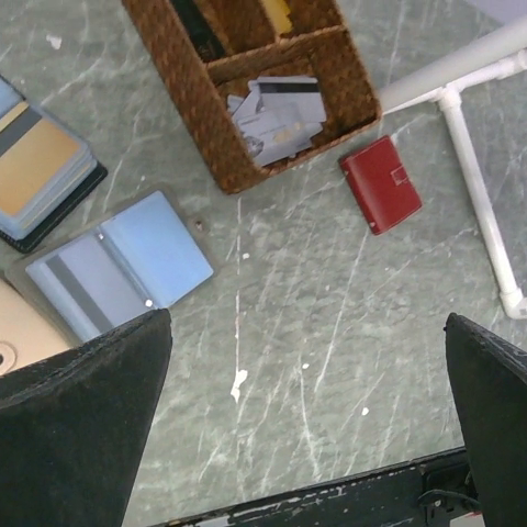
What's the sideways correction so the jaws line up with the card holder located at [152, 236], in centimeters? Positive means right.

-15.7

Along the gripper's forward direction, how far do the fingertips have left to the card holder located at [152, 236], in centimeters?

21.6

